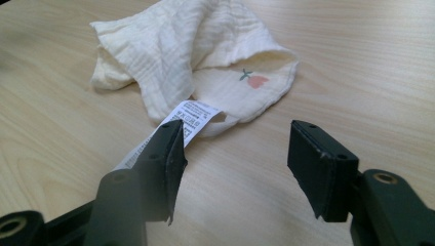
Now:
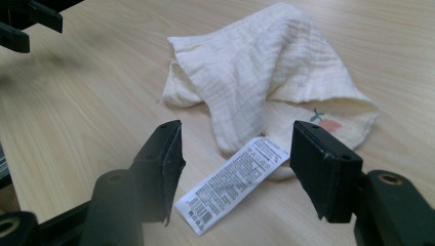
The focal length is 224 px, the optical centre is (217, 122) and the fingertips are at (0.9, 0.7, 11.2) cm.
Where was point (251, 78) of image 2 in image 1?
[173, 44]
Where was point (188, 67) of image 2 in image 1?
[112, 46]
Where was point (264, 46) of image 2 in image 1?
[183, 13]
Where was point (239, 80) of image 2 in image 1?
[162, 48]
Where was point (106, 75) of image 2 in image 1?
[27, 73]
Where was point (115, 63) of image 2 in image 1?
[38, 60]
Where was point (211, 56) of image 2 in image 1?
[137, 34]
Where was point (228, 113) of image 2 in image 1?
[156, 83]
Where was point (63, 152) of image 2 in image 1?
out of view
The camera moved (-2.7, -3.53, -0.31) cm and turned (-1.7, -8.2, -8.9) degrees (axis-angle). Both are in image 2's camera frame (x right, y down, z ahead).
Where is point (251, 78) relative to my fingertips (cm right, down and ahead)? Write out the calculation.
In image 1: (173, 44)
Lens distortion: small
Corrected for the turn = (173, 44) rotated by (1.7, 8.2, 8.9) degrees = (218, 34)
Parallax in y = 34 − 78 = -44 px
Pixels from centre = 34 − 122 = -88 px
Depth = (focal length × move down − pixels from centre × move ahead) ÷ parallax = (224 × (-3.53) − (-88) × (-0.31)) ÷ (-44) = (-790.72 − 27.28) ÷ (-44) = -818 ÷ (-44) = 18.6 cm
Right of the camera = (x − centre x) × depth ÷ focal length = (251 − 217) × 18.6 ÷ 224 = 2.8 cm
Down from the camera = (y − centre y) × depth ÷ focal length = (78 − 122) × 18.6 ÷ 224 = -3.7 cm
From the fingertips = (right, down, depth) − fingertips = (2.8, -3.7, 18.6) − (0.9, 0.7, 11.2) = (1.9, -4.4, 7.4) cm
Is that point where the fingertips would close? no
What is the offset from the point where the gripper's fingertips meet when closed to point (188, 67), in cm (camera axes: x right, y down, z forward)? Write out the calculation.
In image 1: (112, 46)
Lens distortion: small
Corrected for the turn = (112, 46) rotated by (1.7, 8.2, 8.9) degrees = (161, 30)
Parallax in y = 30 − 67 = -37 px
Pixels from centre = 30 − 122 = -92 px
Depth = (focal length × move down − pixels from centre × move ahead) ÷ parallax = (224 × (-3.53) − (-92) × (-0.31)) ÷ (-37) = (-790.72 − 28.52) ÷ (-37) = -819.24 ÷ (-37) = 22.1 cm
Right of the camera = (x − centre x) × depth ÷ focal length = (188 − 217) × 22.1 ÷ 224 = -2.9 cm
Down from the camera = (y − centre y) × depth ÷ focal length = (67 − 122) × 22.1 ÷ 224 = -5.4 cm
From the fingertips = (right, down, depth) − fingertips = (-2.9, -5.4, 22.1) − (0.9, 0.7, 11.2) = (-3.8, -6.1, 10.9) cm
Is that point where the fingertips would close? no
